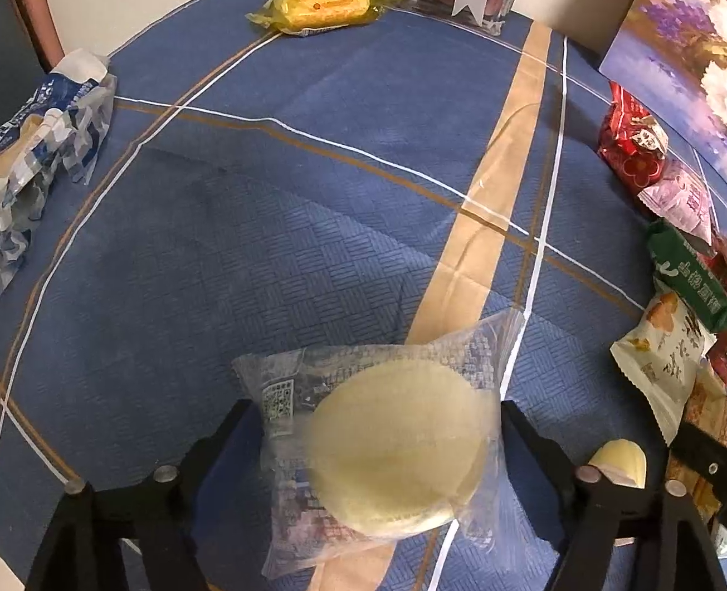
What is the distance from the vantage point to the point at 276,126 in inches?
6.73

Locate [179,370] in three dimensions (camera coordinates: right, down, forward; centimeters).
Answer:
(-7.5, 2.9, 12.1)

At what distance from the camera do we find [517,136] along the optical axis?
0.183m

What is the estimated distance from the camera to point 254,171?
0.158 metres

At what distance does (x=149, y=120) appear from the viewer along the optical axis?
17.4cm

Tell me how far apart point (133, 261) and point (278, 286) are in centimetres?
7.6

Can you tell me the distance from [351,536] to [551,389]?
3.95 inches

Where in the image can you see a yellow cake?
[319,6]

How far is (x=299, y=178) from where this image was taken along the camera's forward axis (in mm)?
157

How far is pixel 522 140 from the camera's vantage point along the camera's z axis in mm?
183

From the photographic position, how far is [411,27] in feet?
0.766

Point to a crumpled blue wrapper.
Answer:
(35, 154)

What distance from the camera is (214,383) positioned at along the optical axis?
0.121m

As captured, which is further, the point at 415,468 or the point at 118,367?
the point at 118,367

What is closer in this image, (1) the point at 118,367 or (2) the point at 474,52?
(1) the point at 118,367

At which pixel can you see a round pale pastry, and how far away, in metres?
(397, 449), 0.090 metres

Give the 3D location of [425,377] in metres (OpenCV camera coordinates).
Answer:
(0.018, 0.024, 0.099)

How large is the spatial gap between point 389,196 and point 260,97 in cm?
11.2

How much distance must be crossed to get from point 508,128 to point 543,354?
14.3 centimetres

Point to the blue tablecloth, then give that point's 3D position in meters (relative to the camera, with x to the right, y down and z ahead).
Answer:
(263, 209), at (-0.046, -0.040, 0.150)

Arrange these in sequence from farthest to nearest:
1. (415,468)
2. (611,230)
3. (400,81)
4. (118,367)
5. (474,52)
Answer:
1. (474,52)
2. (400,81)
3. (611,230)
4. (118,367)
5. (415,468)
